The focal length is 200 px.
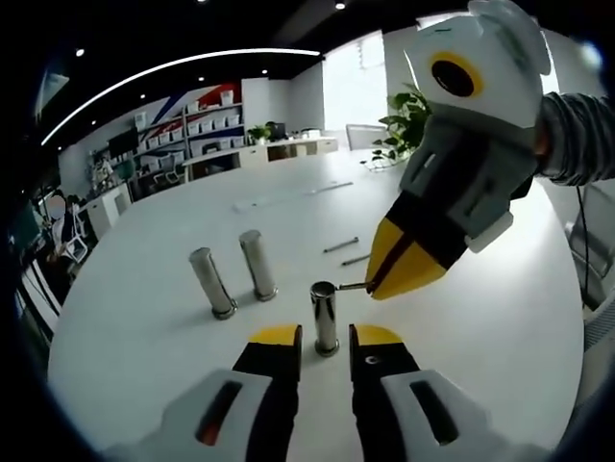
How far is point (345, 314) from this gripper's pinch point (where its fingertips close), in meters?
0.054

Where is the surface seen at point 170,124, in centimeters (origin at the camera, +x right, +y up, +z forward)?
(-369.4, 271.2, 342.1)

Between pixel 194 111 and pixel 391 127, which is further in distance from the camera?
pixel 194 111

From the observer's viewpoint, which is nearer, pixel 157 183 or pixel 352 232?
pixel 352 232

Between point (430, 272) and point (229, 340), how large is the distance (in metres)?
0.157

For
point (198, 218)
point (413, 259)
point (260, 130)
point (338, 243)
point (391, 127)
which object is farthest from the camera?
point (260, 130)

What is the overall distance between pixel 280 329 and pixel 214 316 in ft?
0.356

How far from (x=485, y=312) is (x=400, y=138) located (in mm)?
697

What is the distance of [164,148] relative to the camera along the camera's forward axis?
341.2 centimetres

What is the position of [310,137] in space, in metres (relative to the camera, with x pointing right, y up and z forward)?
(-0.192, 1.870, 3.578)

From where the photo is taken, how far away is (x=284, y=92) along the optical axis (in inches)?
181.63

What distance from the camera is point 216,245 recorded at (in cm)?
27.5

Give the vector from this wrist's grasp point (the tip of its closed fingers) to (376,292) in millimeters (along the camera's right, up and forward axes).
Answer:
(31, 23, 6)

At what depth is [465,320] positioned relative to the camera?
0.455 ft

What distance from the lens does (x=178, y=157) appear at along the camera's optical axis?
3597 mm

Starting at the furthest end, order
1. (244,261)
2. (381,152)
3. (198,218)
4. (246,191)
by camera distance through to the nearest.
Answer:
1. (381,152)
2. (246,191)
3. (198,218)
4. (244,261)

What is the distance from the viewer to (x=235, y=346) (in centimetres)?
13.7

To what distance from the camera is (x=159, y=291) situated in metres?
0.186

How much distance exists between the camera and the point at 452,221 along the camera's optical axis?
92mm

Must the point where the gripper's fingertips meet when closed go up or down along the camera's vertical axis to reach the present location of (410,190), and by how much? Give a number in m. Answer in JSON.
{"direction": "up", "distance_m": 0.087}

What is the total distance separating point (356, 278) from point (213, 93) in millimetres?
5838

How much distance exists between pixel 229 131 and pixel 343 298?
526.2 cm

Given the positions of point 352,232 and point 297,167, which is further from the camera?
point 297,167

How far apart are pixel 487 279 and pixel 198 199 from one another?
65.3cm

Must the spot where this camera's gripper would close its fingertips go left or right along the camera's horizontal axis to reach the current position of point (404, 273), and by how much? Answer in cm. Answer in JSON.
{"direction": "right", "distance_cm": 4.4}

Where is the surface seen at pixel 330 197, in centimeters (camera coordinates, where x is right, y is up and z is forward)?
(1.9, 7.9, 42.5)

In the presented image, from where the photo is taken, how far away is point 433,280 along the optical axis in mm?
99
